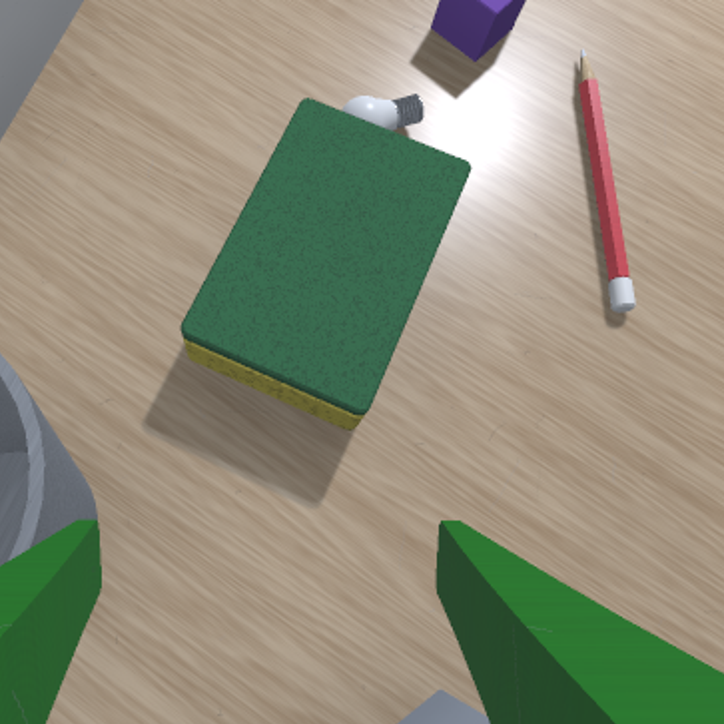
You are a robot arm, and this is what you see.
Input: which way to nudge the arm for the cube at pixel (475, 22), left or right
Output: That's right.
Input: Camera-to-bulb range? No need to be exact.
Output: It's 27 cm away.
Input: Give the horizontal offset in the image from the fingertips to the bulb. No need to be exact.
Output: About 5 cm right.
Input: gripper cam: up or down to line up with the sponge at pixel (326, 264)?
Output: Up from the camera's view.
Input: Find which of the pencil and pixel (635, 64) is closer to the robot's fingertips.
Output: The pencil is closer.
